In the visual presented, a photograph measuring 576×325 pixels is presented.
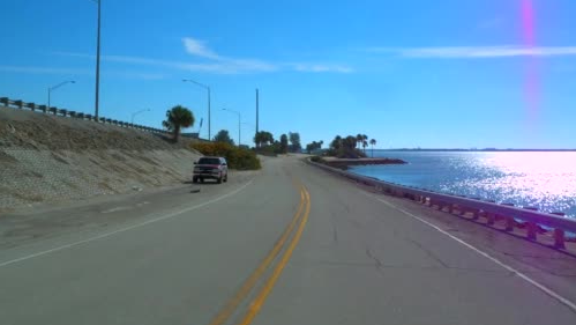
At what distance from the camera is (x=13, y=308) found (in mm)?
7522

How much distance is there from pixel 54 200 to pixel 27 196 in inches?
56.4

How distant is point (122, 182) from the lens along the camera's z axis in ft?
121

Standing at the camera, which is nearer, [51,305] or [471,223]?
[51,305]

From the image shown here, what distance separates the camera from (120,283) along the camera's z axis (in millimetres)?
9075

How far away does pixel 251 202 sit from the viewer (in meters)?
27.3

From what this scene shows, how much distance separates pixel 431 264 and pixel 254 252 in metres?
3.57

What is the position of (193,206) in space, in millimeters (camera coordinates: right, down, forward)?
(-3930, 1820, 25080)

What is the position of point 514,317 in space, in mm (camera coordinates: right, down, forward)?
(2809, 1920, 7498)

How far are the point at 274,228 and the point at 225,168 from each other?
31930 millimetres

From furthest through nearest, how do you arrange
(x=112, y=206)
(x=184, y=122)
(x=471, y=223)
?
(x=184, y=122) > (x=112, y=206) > (x=471, y=223)

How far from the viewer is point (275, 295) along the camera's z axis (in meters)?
8.46

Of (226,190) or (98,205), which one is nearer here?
(98,205)

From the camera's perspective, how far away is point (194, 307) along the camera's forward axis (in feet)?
25.2

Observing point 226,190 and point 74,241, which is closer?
point 74,241

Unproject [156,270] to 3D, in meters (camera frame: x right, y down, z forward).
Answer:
(-2.24, 1.83, 10.31)

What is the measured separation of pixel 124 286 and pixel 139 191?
26.4 metres

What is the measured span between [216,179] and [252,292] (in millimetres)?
38239

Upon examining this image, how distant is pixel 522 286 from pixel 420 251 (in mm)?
3693

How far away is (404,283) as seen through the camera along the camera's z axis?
31.1 ft

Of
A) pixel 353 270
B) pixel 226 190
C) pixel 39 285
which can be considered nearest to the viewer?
pixel 39 285

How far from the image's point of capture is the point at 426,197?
97.7ft

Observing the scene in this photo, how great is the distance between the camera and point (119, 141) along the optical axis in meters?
48.7
